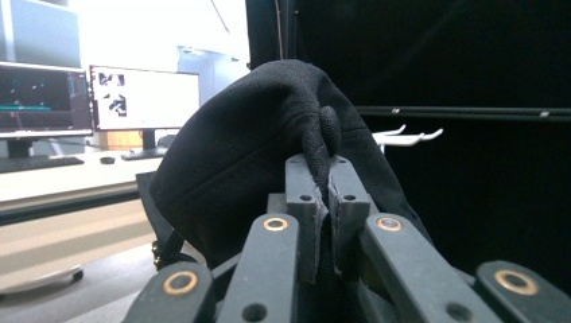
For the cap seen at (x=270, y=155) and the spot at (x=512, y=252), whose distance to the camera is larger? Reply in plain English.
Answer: The spot at (x=512, y=252) is farther.
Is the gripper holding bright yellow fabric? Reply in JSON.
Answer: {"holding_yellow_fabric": false, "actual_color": "black"}
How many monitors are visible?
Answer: Two monitors
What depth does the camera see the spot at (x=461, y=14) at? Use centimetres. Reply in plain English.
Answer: It's 105.7 centimeters away.
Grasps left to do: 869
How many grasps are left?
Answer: There are 869 grasps left to do.
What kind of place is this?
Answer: Indoor room with computer desks
